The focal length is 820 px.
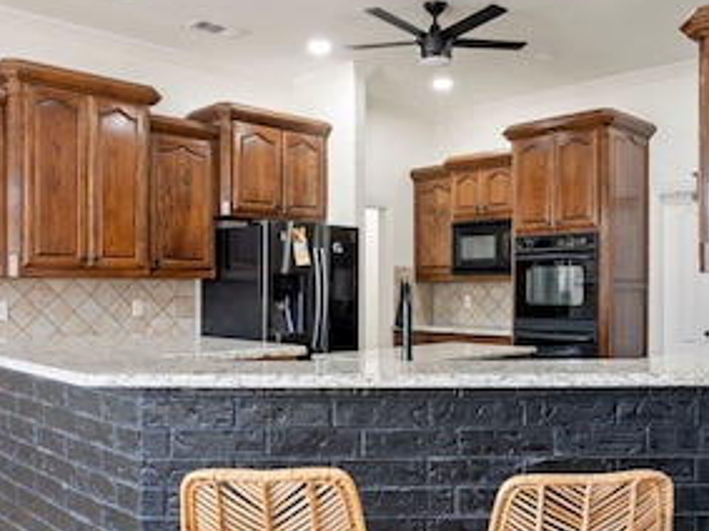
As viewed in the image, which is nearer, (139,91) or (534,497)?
(534,497)

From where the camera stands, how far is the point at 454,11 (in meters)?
4.92

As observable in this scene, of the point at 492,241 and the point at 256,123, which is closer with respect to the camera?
the point at 256,123

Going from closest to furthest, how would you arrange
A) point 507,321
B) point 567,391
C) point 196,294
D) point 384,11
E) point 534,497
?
point 534,497
point 567,391
point 384,11
point 196,294
point 507,321

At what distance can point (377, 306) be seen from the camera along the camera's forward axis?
7208mm

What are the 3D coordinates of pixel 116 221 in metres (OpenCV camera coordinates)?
(-1.40, -0.25, 4.95)

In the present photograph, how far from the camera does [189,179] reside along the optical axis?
5.43m

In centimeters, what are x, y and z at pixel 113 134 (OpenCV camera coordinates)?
(-141, -76, 495)

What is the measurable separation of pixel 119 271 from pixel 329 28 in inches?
78.8

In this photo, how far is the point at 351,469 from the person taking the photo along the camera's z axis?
1985 mm

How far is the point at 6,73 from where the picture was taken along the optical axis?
15.0ft

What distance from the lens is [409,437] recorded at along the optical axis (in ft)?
6.50

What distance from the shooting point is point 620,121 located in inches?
228

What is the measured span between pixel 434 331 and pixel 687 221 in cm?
233

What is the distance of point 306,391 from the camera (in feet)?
6.50

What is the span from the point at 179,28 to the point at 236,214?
1.22 m

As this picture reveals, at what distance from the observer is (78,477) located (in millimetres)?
2296

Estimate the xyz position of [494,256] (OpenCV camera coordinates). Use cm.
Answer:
(117, -6, 676)

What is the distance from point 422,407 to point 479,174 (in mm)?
5074

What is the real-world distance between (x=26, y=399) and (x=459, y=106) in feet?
17.9

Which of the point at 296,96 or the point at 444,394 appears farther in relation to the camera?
the point at 296,96

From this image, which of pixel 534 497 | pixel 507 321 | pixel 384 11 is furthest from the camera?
pixel 507 321

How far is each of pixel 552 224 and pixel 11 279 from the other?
3.64 m
